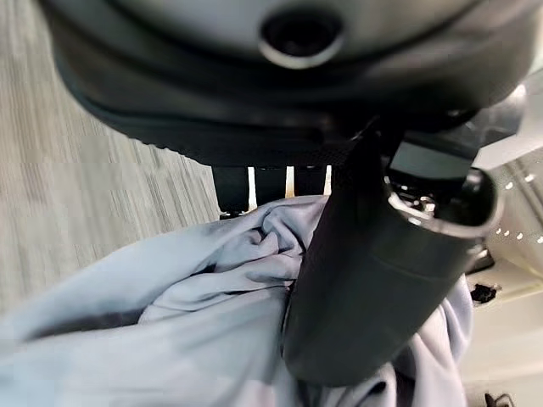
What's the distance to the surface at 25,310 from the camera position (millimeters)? I'd estimate 105 millimeters.
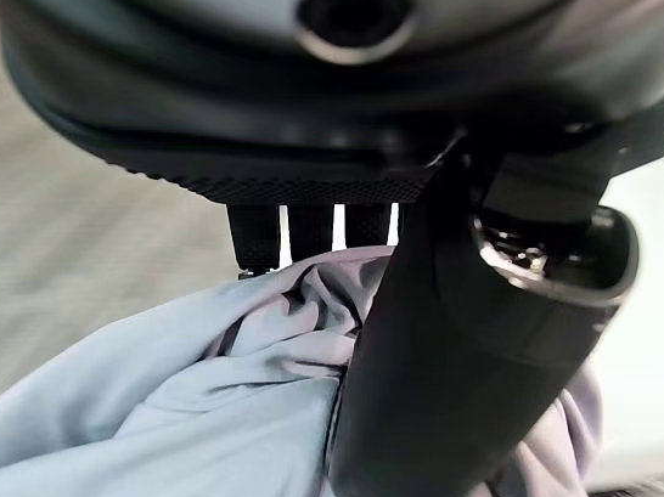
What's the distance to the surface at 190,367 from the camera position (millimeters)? I'd estimate 123 millimeters.
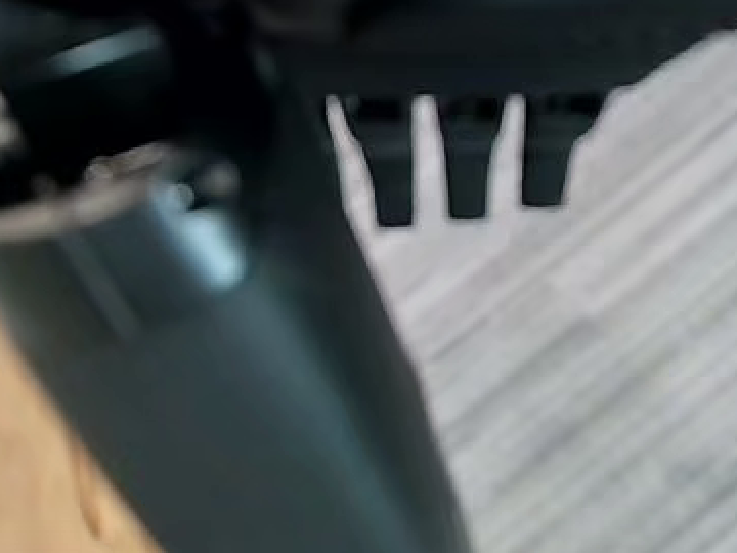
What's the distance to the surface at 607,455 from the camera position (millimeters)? I'd estimate 619 millimeters.
